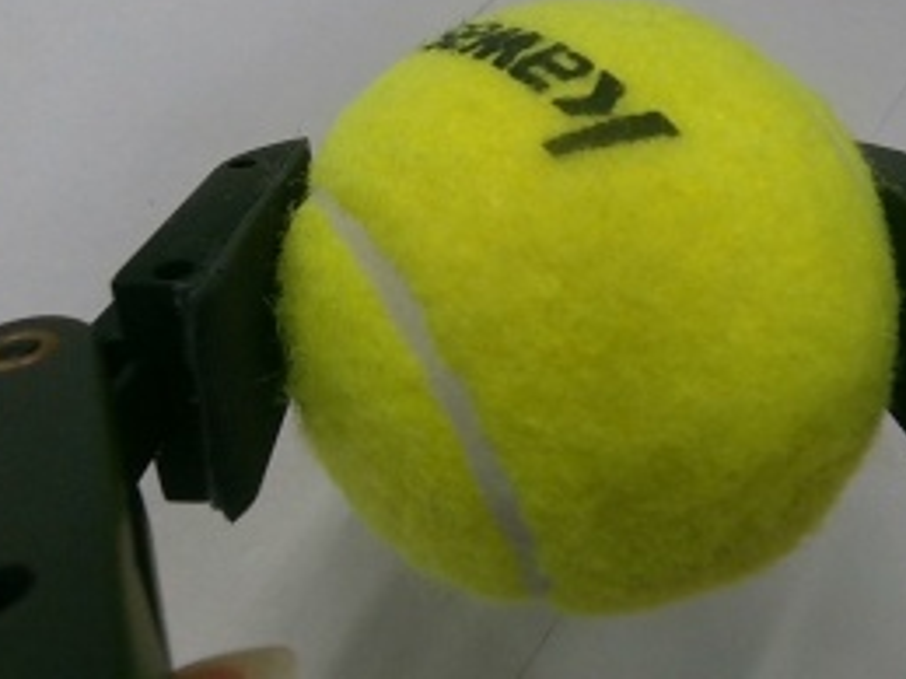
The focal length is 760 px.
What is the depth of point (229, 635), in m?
0.125
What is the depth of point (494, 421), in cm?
6.9
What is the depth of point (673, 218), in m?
0.069
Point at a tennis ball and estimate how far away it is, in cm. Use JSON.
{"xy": [589, 295], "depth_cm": 6.7}
